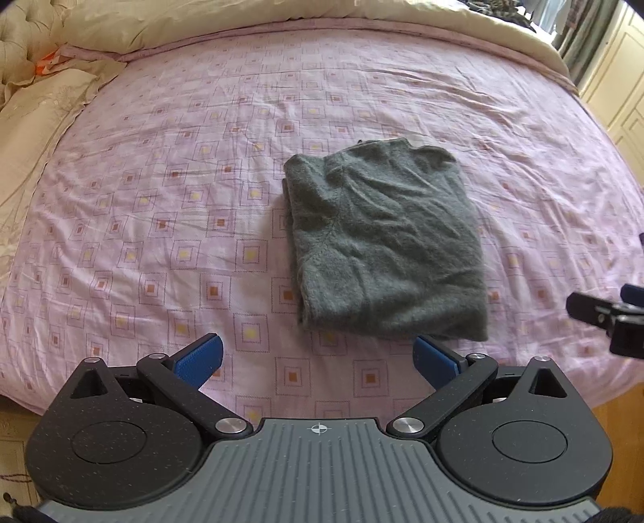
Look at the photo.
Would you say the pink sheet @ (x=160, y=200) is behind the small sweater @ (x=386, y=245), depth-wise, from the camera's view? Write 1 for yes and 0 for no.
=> 1
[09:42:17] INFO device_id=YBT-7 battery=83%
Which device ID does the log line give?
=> The device ID is YBT-7.
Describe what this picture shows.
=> A folded grey piece of cloth lies on a bed with a pink, square-patterned cover, with a black and grey gripper with blue-tipped fingers in the foreground.
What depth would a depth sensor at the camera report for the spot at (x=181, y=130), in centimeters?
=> 41.5 cm
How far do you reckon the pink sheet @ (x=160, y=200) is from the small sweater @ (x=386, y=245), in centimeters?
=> 29.5 cm
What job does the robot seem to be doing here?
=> Folding clothes on a bed
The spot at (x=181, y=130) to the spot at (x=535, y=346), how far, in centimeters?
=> 59.9 cm
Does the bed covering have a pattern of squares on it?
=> Yes, it does
